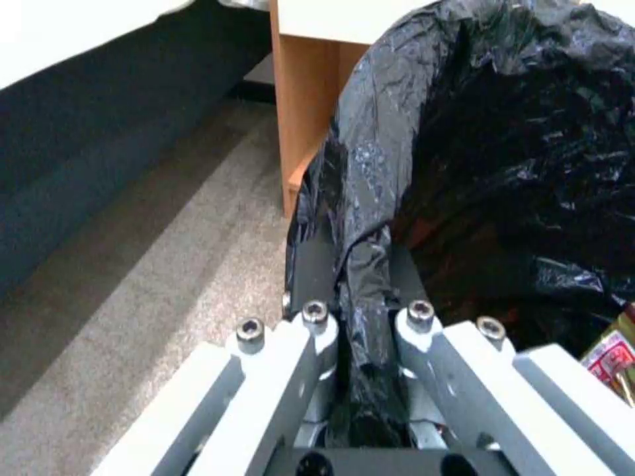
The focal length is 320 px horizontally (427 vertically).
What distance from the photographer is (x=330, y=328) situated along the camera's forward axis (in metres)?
0.093

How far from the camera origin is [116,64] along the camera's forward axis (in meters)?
0.365

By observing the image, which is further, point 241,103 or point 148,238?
point 241,103

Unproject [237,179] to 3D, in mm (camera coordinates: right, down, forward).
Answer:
(-187, -101, 760)

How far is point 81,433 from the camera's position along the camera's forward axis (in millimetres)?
423

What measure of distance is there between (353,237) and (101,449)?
1.546ft

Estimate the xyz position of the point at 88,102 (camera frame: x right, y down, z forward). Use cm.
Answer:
(-24.4, -10.8, 34.1)

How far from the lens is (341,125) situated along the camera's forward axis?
0.122 meters

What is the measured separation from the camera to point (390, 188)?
0.106 metres

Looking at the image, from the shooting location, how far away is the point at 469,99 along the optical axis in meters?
0.153

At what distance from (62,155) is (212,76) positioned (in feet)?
0.881

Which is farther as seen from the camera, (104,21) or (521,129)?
(104,21)

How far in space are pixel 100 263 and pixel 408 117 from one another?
667 millimetres

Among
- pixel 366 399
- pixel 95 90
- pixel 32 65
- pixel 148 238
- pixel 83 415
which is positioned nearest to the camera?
pixel 366 399

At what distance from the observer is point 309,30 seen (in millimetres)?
472

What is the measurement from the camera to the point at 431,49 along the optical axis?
0.129 meters

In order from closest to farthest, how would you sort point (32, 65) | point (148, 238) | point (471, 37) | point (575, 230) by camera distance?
1. point (471, 37)
2. point (575, 230)
3. point (32, 65)
4. point (148, 238)

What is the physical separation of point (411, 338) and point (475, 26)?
113 millimetres

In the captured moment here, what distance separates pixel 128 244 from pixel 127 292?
105 millimetres

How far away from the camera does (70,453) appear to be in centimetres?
40.9

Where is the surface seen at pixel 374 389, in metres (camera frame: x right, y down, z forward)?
(0.016, 0.031, 0.087)

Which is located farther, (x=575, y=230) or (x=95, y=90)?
(x=95, y=90)

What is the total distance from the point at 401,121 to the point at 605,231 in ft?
0.520
